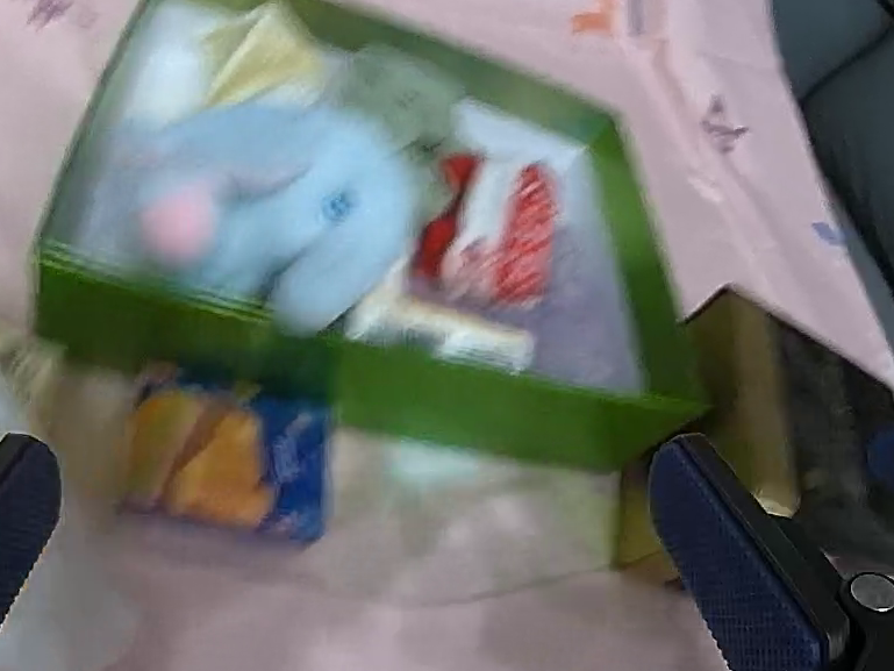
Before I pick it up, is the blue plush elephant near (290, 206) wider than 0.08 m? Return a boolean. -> False
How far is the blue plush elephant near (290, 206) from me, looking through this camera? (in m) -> Approx. 0.226 m.
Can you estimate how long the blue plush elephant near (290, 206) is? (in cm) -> Approx. 9.3 cm.
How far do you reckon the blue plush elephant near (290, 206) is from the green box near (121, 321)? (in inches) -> Approx. 2.7 in.
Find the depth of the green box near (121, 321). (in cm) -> Approx. 22.5 cm.
